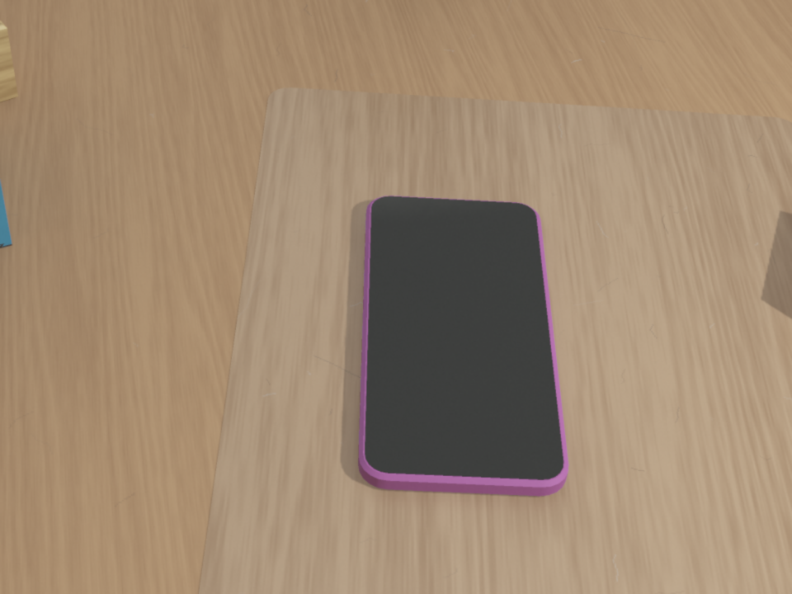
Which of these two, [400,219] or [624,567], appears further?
[400,219]

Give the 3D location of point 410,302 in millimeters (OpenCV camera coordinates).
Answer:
(6, 2, 523)

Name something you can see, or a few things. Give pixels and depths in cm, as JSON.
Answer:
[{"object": "phone", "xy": [459, 351], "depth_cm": 50.6}]

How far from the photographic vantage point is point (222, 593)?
432mm

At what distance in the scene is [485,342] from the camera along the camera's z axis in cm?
51.0

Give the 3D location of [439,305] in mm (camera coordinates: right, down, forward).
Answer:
(17, 3, 523)

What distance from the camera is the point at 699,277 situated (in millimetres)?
557

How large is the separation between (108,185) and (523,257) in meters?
0.182

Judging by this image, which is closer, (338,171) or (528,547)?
(528,547)

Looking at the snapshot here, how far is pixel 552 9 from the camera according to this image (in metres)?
0.702

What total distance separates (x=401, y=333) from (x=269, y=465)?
77 mm

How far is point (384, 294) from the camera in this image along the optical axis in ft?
1.723

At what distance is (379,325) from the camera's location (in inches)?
20.19

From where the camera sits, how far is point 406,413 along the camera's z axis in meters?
0.481

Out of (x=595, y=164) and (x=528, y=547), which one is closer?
(x=528, y=547)

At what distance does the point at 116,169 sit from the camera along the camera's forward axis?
0.584m

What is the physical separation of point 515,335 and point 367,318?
0.058m

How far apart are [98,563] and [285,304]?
0.136 meters
